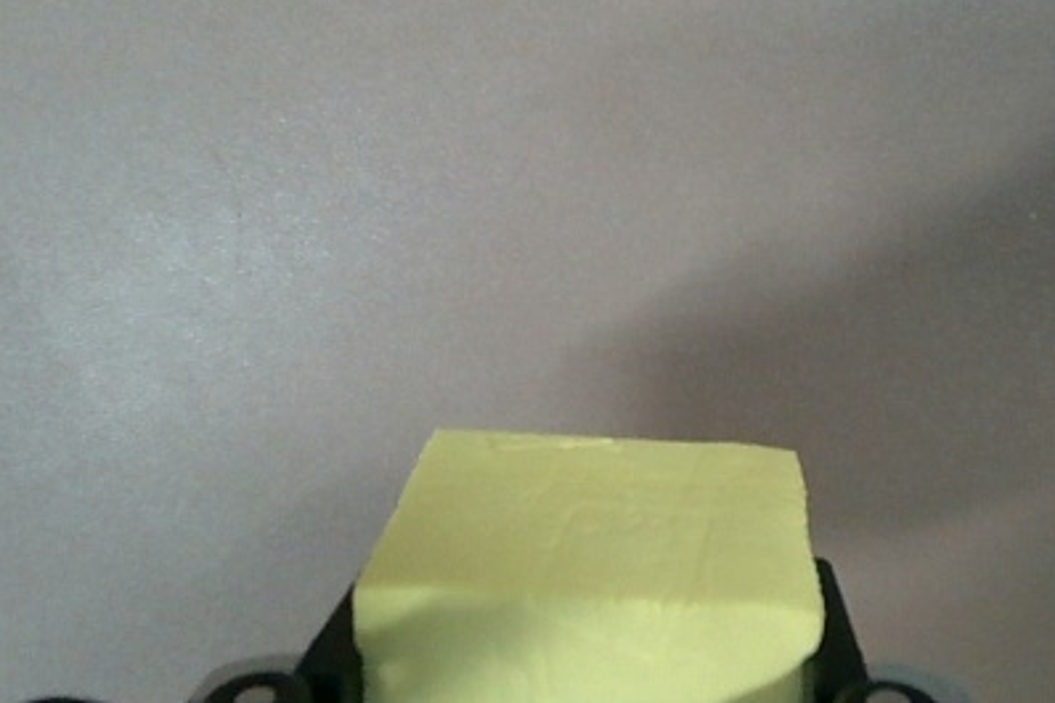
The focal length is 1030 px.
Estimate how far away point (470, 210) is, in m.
0.248
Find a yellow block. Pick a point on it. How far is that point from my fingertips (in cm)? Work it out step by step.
Where the fingertips would meet: pixel (598, 638), depth ≈ 16.4 cm
Yellow block: pixel (587, 611), depth ≈ 12.4 cm
Forward = object depth - fingertip depth = 12.4 - 16.4 = -4.0 cm
Right of the fingertips ≈ 0.1 cm
Down from the fingertips ≈ -1.9 cm
Distance = √(forward² + right² + down²) = √((-4.0)² + 0.1² + (-1.9)²) = 4.4 cm
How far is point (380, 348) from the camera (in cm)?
25.2
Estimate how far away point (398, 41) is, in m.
0.243
